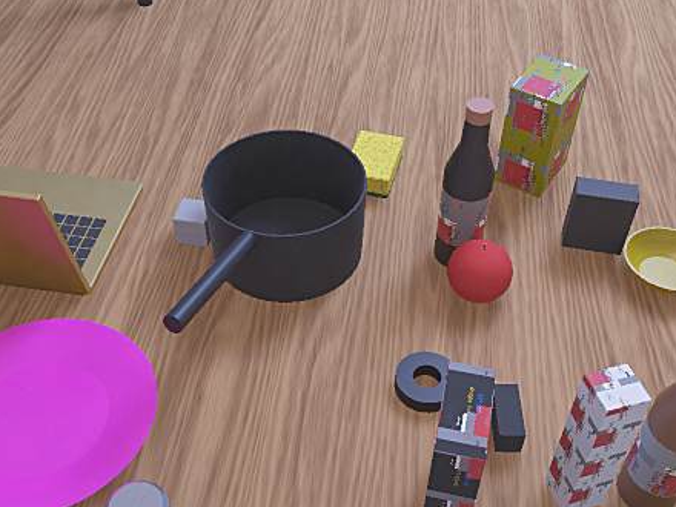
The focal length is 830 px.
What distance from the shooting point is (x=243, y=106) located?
130.7 cm

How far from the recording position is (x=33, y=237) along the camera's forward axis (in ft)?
3.02

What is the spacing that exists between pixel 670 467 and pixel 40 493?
60.5 centimetres

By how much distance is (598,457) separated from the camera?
750 mm

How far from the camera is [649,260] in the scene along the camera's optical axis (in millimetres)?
1070

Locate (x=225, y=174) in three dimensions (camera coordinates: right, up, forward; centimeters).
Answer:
(-14.5, 10.2, 106.8)

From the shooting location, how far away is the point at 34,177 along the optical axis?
3.815 feet

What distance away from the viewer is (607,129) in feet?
4.18

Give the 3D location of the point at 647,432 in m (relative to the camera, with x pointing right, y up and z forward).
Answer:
(0.286, -0.165, 0.764)

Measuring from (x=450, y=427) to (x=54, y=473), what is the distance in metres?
0.42

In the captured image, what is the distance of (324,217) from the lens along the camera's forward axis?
1.12m

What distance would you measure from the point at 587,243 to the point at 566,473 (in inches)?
14.81

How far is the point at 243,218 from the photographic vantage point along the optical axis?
1118 millimetres

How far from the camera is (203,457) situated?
86.5 cm

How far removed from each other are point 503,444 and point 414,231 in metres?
0.34

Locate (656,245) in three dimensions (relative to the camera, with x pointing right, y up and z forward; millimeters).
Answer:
(413, 11, 1076)
